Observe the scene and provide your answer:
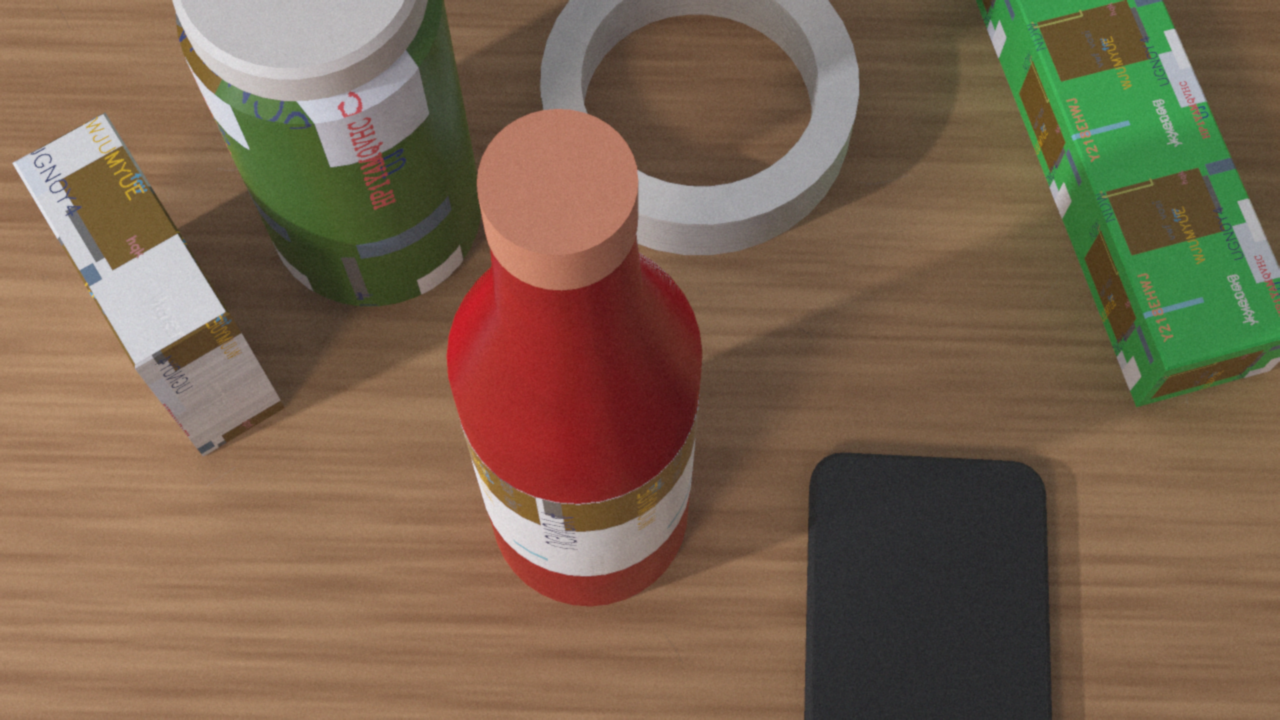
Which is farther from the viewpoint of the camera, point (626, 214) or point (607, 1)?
point (607, 1)

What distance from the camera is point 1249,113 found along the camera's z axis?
59.9cm

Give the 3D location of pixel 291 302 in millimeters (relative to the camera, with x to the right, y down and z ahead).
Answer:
(-111, -18, 576)

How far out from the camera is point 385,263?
53.9 cm

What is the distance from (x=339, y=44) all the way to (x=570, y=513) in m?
0.127

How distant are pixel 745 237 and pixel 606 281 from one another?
22.7cm

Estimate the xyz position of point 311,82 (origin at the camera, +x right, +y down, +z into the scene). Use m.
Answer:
(-0.080, -0.068, 0.439)

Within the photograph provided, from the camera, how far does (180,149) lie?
0.594 meters

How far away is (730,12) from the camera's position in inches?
23.91

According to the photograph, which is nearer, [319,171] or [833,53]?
[319,171]

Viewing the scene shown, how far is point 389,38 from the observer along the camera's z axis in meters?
0.441

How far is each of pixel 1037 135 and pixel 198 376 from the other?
0.908ft

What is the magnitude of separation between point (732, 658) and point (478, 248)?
155 mm

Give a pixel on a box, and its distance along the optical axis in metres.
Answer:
(148, 284), 0.489 metres

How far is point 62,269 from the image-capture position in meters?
0.580

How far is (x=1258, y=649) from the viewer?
21.16 inches

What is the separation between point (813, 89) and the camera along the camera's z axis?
0.591m

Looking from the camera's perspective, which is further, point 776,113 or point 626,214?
point 776,113
